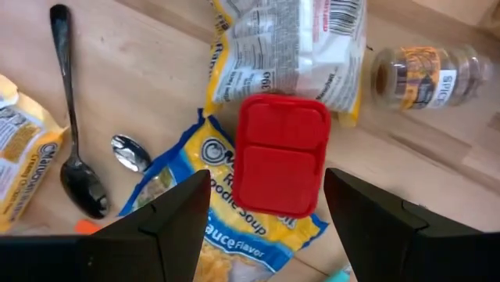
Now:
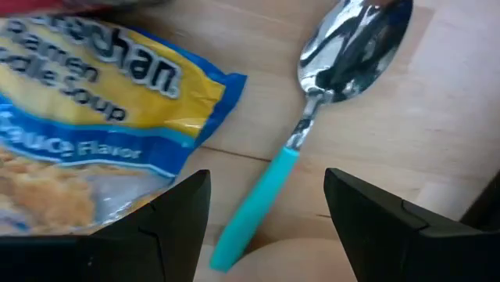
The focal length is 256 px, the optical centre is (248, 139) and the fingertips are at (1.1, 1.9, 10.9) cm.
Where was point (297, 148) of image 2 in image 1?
[348, 272]
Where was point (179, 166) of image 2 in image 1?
[280, 267]
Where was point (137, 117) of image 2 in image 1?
[269, 235]
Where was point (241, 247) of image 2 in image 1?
out of view
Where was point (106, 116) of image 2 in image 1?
[255, 230]
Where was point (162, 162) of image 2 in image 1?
[271, 262]
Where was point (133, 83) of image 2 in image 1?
[276, 218]
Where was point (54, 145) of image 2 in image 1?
[224, 239]
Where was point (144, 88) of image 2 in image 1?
[281, 222]
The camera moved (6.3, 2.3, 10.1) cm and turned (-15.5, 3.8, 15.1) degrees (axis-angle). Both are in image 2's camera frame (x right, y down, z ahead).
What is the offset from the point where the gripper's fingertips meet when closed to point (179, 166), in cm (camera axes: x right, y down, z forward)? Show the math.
Match in image 1: (280, 267)
Lens distortion: small
With the camera's turn undone = (280, 267) rotated by (15.5, -3.8, -15.1) degrees = (282, 180)
Parallax in x = 282 − 179 = 103 px
Pixels from centre = 282 − 248 = 34 px
Depth = (focal length × move right − pixels from centre × move ahead) / parallax = (256 × 6.3 − 34 × 10.1) / 103 = (1612.8 − 343.4) / 103 = 1269.4 / 103 = 12.3 cm
Right of the camera = (x − centre x) × depth / focal length = (179 − 248) × 12.3 / 256 = -3.3 cm
Down from the camera = (y − centre y) × depth / focal length = (166 − 139) × 12.3 / 256 = 1.3 cm
From the fingertips = (right, down, depth) − fingertips = (-3.3, 1.3, 12.3) − (1.1, 1.9, 10.9) = (-4.4, -0.6, 1.4) cm
Between the fingers? maybe
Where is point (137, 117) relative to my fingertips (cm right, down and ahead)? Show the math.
Match in image 1: (269, 235)
Lens distortion: small
With the camera's turn undone = (269, 235) rotated by (15.5, -3.8, -15.1) degrees = (265, 156)
Parallax in x = 265 − 137 = 128 px
Pixels from centre = 265 − 248 = 17 px
Depth = (focal length × move right − pixels from centre × move ahead) / parallax = (256 × 6.3 − 17 × 10.1) / 128 = (1612.8 − 171.7) / 128 = 1441.1 / 128 = 11.3 cm
Right of the camera = (x − centre x) × depth / focal length = (137 − 248) × 11.3 / 256 = -4.9 cm
Down from the camera = (y − centre y) × depth / focal length = (117 − 139) × 11.3 / 256 = -1.0 cm
From the fingertips = (right, down, depth) − fingertips = (-4.9, -1.0, 11.3) − (1.1, 1.9, 10.9) = (-6.0, -2.9, 0.4) cm
Between the fingers? no
